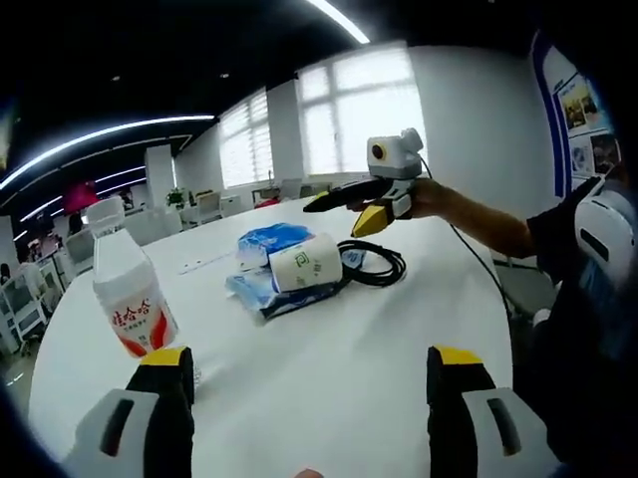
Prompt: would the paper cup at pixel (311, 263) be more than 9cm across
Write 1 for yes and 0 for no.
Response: 0

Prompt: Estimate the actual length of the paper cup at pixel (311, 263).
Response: roughly 8.8cm

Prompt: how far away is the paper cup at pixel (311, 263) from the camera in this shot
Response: roughly 26.1cm

